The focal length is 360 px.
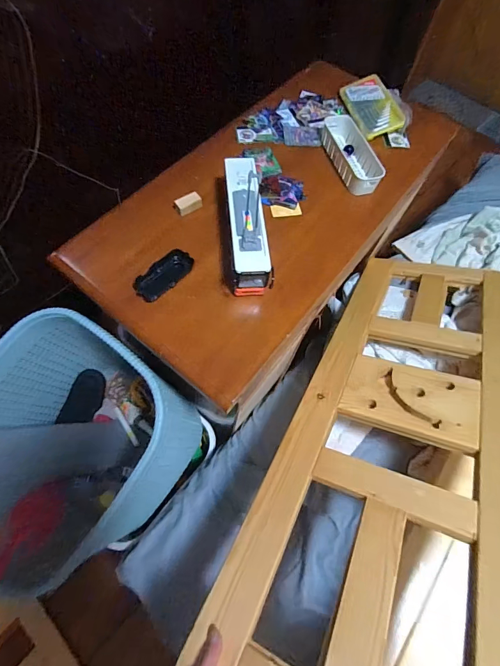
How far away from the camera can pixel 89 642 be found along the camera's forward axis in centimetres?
95.1

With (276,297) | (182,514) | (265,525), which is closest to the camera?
(265,525)

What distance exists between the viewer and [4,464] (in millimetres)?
747

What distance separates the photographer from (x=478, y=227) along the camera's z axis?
1092mm

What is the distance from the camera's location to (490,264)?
1028mm

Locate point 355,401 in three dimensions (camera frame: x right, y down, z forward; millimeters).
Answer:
(204, 129, 733)

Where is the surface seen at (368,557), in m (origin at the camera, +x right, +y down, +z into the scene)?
(0.160, 0.301, 0.526)

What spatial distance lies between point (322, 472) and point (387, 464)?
29.5cm

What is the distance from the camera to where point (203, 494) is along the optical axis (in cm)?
81.1

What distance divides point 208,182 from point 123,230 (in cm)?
20.9

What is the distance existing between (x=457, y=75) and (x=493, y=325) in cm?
172.4

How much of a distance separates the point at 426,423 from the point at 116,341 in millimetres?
586

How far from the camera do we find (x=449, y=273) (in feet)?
3.313

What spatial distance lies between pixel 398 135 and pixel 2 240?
964mm

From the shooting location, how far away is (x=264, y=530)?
565mm

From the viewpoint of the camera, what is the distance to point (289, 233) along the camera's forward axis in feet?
2.373

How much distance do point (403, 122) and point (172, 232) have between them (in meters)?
0.596

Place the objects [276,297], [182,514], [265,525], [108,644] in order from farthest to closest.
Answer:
[108,644] > [182,514] > [276,297] > [265,525]

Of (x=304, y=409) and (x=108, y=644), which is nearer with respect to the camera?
(x=304, y=409)

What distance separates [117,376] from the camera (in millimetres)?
944

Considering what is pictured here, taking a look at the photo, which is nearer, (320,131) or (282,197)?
(282,197)

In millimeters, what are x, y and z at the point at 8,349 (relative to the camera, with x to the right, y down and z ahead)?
(-486, 30, 724)
